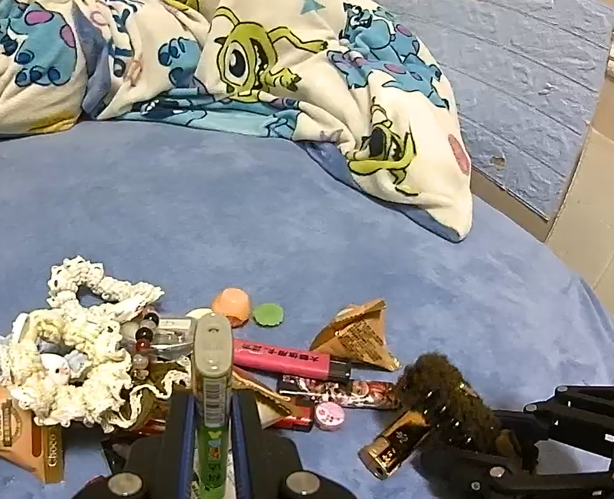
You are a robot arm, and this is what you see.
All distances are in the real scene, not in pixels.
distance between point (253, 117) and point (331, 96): 0.129 meters
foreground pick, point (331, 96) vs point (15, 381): point (15, 381)
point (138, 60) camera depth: 0.554 meters
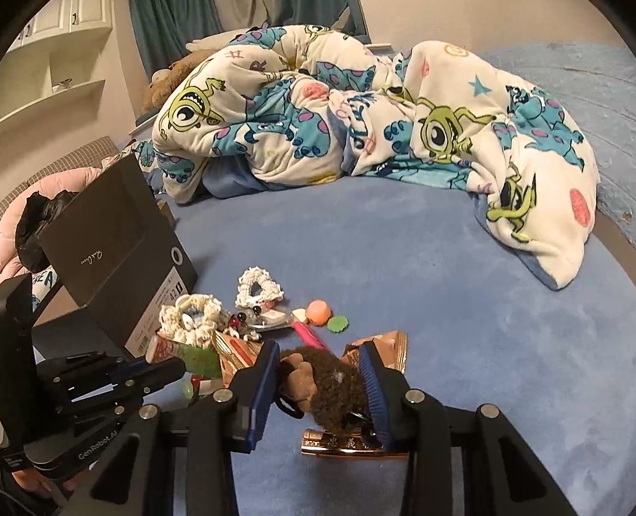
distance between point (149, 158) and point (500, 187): 1.626 meters
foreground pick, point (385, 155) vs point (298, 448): point (298, 448)
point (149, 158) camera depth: 1.195 meters
